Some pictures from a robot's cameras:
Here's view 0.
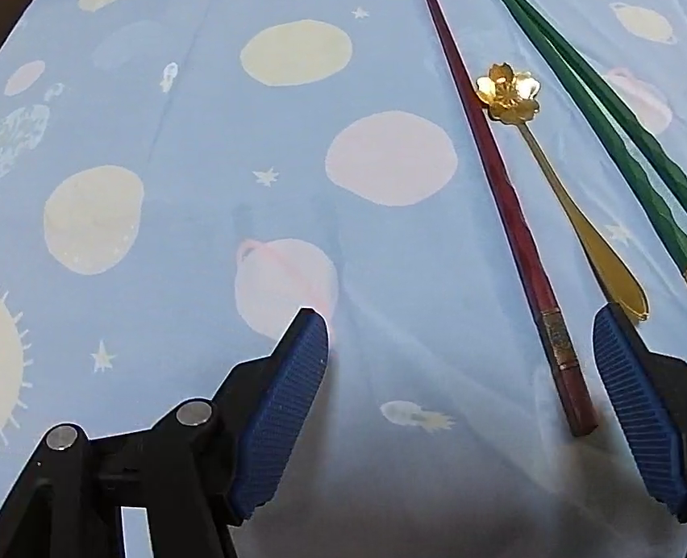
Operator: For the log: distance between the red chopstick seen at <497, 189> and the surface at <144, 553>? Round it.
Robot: The segment joining the red chopstick seen at <497, 189> and the surface at <144, 553> has a length of 0.17 m.
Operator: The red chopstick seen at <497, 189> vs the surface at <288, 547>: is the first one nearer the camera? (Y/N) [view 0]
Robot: N
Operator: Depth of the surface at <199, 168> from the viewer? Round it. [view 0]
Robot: The range from the camera to the surface at <199, 168> is 0.19 m.
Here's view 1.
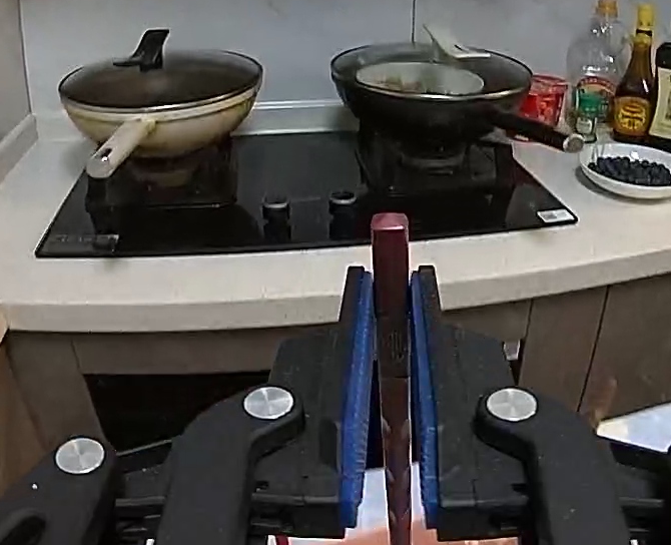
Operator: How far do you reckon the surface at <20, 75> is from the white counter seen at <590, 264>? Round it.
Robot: The estimated distance from the white counter seen at <590, 264> to the surface at <20, 75> is 1.06 m.
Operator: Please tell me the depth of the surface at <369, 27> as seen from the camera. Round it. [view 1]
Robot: The estimated depth of the surface at <369, 27> from the camera is 1.12 m.
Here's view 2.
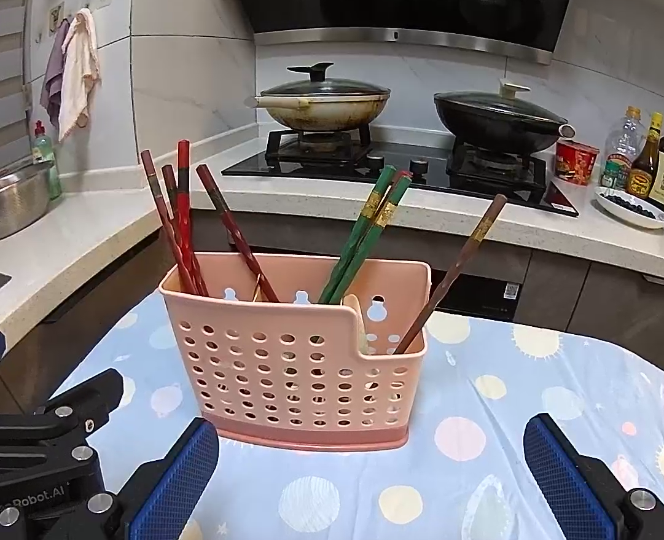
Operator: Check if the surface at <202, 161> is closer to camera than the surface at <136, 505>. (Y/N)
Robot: N
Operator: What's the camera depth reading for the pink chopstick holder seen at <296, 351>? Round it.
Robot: Along the camera's viewing axis, the pink chopstick holder seen at <296, 351> is 0.24 m out.
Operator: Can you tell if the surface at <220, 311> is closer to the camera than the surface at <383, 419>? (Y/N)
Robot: Y
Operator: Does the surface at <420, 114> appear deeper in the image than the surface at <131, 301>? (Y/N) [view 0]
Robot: Y
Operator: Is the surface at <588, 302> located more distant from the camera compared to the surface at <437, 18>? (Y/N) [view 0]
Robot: N
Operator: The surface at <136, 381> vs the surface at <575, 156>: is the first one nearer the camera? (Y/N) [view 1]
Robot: Y
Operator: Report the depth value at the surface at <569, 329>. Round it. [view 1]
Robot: The camera is separated from the surface at <569, 329> by 0.83 m.
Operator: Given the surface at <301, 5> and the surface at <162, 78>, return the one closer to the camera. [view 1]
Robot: Of the surface at <162, 78> and the surface at <301, 5>, the one nearer the lens is the surface at <162, 78>.
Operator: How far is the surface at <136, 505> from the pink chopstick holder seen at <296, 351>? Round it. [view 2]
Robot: The actual distance between the surface at <136, 505> and the pink chopstick holder seen at <296, 351> is close to 0.18 m.
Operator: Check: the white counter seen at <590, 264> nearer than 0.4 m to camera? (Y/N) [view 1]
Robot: N
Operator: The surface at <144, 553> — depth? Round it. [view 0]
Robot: Relative to the camera, the surface at <144, 553> sits at a depth of 0.13 m.
